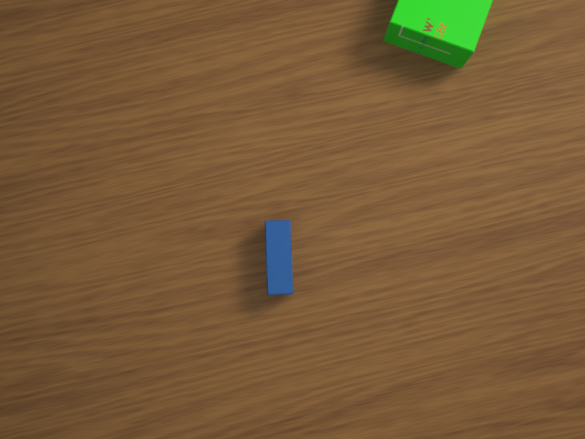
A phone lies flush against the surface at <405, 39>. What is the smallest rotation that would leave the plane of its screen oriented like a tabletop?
90 deg
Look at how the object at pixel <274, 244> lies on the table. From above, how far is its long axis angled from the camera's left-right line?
88 deg
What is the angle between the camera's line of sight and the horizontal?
83 deg
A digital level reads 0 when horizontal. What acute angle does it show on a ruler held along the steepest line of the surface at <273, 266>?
0 deg
